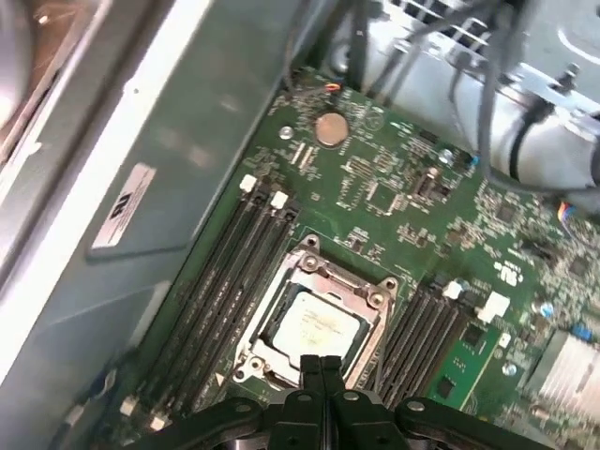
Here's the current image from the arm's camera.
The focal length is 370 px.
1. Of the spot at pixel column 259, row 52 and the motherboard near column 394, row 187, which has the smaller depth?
The nearer one is the spot at pixel column 259, row 52.
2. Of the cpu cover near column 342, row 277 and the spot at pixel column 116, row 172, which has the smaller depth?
The nearer one is the spot at pixel column 116, row 172.
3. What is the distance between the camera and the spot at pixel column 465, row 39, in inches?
The spot at pixel column 465, row 39 sits about 9.2 inches away.
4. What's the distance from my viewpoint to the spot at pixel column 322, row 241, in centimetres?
Roughly 23.2 centimetres.
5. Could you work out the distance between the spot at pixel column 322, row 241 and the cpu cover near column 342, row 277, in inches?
Roughly 1.0 inches.
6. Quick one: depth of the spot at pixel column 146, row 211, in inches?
Looks like 5.5 inches.
